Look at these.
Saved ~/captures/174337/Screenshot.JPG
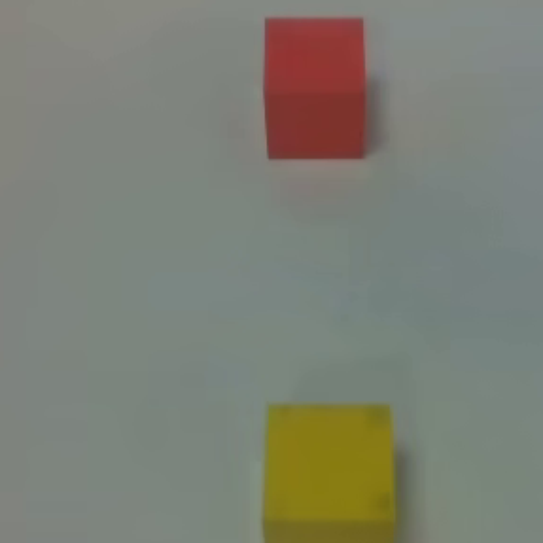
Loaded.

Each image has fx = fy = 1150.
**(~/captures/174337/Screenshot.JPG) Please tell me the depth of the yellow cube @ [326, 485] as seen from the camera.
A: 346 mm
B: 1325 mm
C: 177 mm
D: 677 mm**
A: 346 mm

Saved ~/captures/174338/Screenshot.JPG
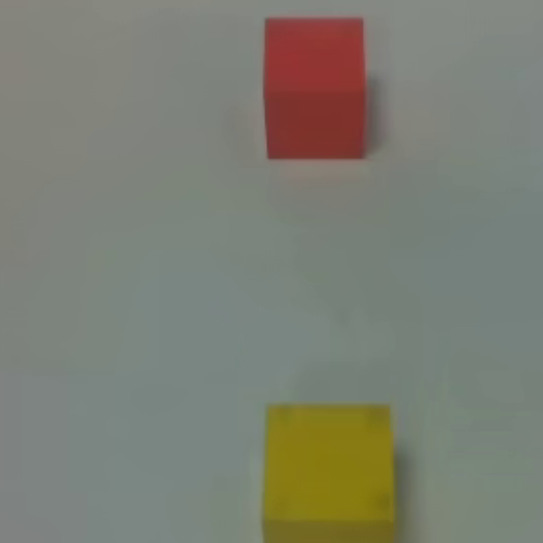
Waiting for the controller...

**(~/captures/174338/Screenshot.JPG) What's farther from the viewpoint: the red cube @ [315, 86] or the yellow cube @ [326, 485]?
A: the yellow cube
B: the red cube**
B: the red cube

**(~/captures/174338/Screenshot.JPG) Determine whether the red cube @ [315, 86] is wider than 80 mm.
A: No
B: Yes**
A: No

